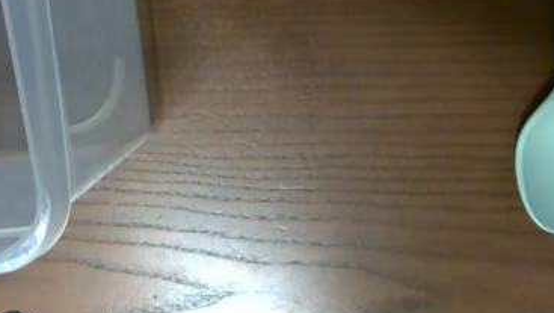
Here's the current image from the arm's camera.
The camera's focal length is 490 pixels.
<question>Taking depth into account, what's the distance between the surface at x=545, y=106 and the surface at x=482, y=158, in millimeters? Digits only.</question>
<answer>29</answer>
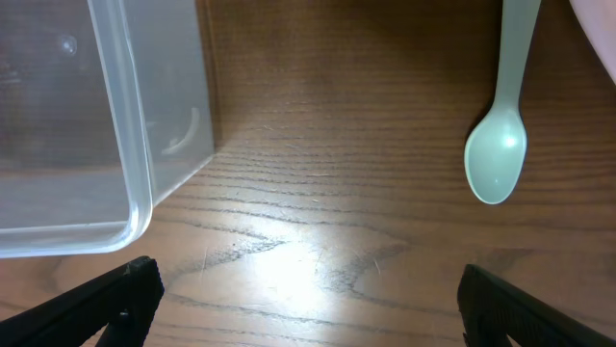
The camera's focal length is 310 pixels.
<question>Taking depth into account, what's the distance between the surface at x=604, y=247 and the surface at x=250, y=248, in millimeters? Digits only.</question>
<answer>228</answer>
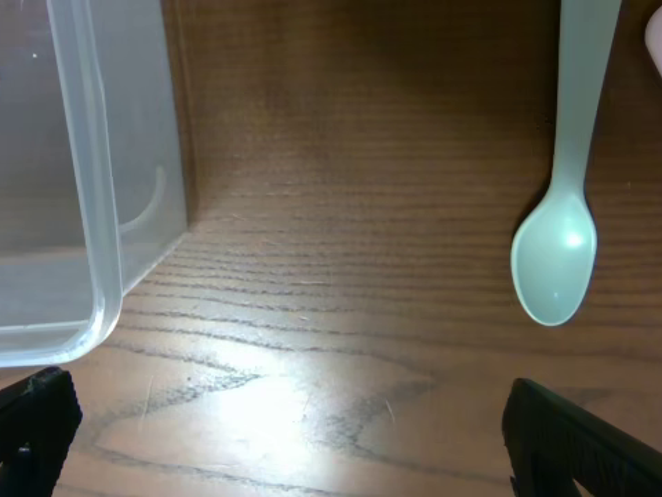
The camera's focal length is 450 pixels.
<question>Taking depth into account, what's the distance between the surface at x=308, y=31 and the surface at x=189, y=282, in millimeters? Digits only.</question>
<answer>122</answer>
